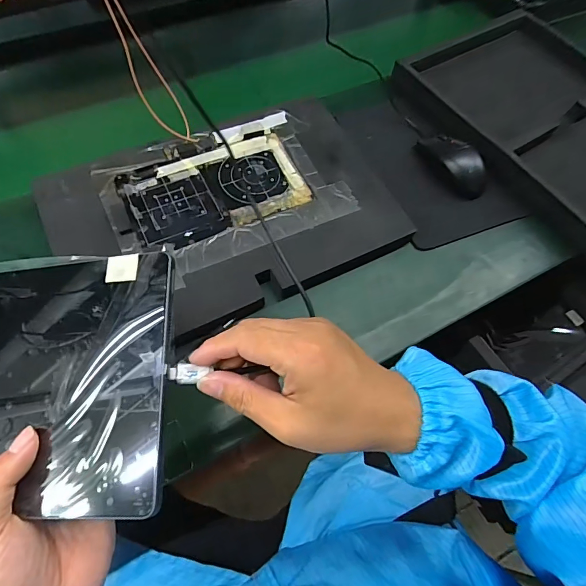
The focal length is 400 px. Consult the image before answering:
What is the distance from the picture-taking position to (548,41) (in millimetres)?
618

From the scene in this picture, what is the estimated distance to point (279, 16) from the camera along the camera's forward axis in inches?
33.96

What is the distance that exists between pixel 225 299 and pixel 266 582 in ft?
0.930

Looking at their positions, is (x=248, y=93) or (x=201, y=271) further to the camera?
(x=248, y=93)

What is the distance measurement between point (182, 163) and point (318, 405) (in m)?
0.375

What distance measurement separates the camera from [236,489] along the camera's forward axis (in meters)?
0.958

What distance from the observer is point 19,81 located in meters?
0.664

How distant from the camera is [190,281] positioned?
42.7 centimetres

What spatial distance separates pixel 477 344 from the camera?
563 millimetres

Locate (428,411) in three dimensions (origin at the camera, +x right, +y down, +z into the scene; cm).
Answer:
(9.0, 7.8, 26.2)

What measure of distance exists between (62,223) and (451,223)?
1.589ft

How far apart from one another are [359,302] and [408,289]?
0.218ft

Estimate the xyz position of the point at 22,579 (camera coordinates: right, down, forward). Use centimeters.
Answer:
(-15.4, 16.3, 22.5)

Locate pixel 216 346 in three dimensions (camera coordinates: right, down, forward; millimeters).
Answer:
(-48, 33, 247)

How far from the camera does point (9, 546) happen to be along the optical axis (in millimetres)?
224

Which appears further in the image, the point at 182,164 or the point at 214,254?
the point at 182,164

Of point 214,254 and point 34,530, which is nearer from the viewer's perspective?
point 34,530

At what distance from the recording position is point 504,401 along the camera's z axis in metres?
0.315

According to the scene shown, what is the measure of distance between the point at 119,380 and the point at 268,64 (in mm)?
590

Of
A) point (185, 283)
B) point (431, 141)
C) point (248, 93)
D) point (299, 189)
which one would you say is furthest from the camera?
point (248, 93)

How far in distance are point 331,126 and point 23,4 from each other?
1.616ft

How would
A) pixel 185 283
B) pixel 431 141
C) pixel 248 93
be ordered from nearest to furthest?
pixel 185 283 < pixel 431 141 < pixel 248 93

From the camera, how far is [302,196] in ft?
1.588
